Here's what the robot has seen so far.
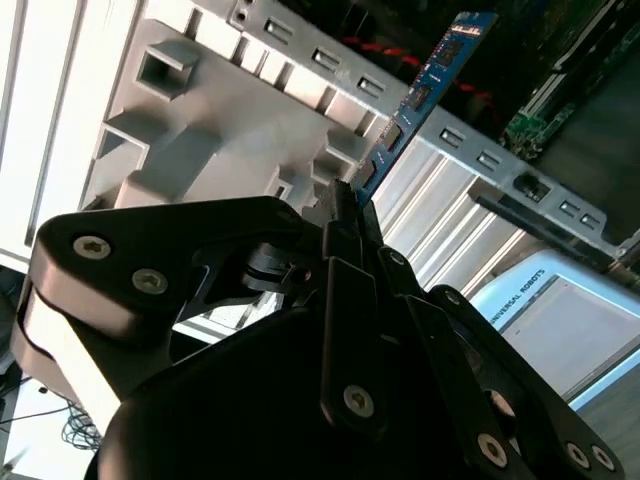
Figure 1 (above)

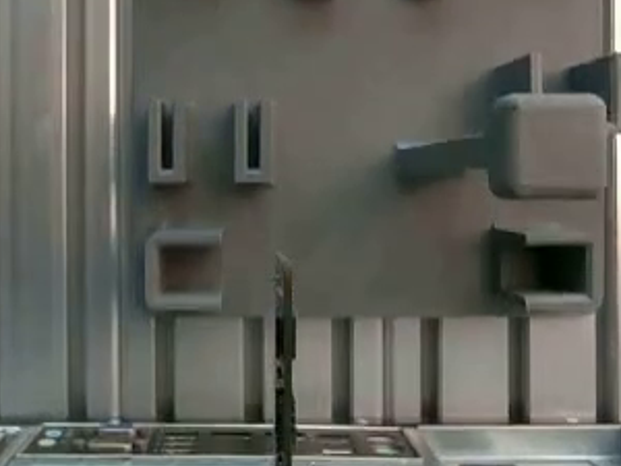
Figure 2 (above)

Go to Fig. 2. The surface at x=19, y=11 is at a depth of 35.0 centimeters.
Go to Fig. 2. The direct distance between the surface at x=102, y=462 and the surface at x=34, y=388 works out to 7.0 centimeters.
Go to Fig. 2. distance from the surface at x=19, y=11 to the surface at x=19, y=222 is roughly 9.4 centimeters
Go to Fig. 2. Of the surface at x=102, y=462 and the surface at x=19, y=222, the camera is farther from the surface at x=19, y=222.
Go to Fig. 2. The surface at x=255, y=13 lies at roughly 35.4 centimeters from the camera.
